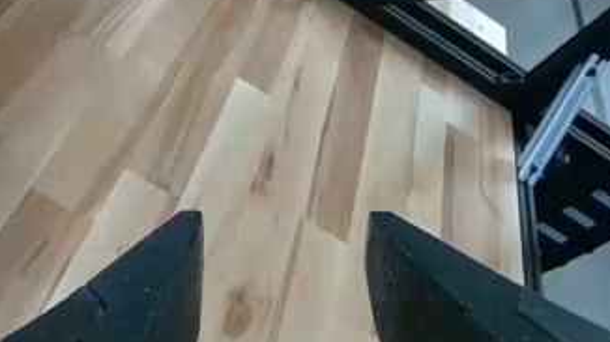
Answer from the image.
Depth comparison between point column 403, row 98 and point column 148, row 230: which is farther? Tell me briefly.
Point column 403, row 98, by depth.
Which of the two, point column 463, row 234 or point column 116, row 316, is further from the camera? Tell me briefly.
Point column 463, row 234 is the farther one.
Depth of point column 401, row 210 from the viewer? Round it. Tell me briefly.
Approximately 0.54 m.
Estimate depth: point column 586, row 335. Round it. Tell me briefly.
Roughly 0.07 m from the viewpoint.
